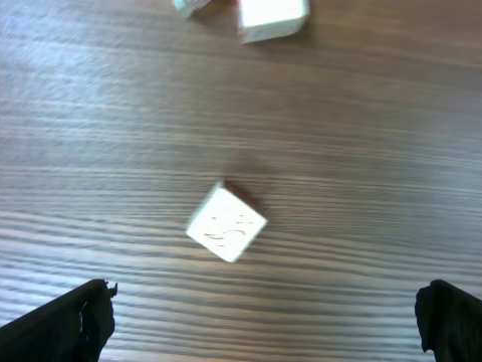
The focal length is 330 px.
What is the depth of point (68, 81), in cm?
17.5
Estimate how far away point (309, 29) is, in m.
0.187
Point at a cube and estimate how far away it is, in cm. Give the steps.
Position in the image: (227, 222)
Edges: (207, 248), (245, 197)
Size in pixels = √((245 − 207)² + (248 − 197)²) = 64 px
Physical size ≈ 3.3 cm
Depth = focal length × physical size / size in pixels = 330 × 3.3 / 64 = 17.0 cm
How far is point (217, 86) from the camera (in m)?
0.186
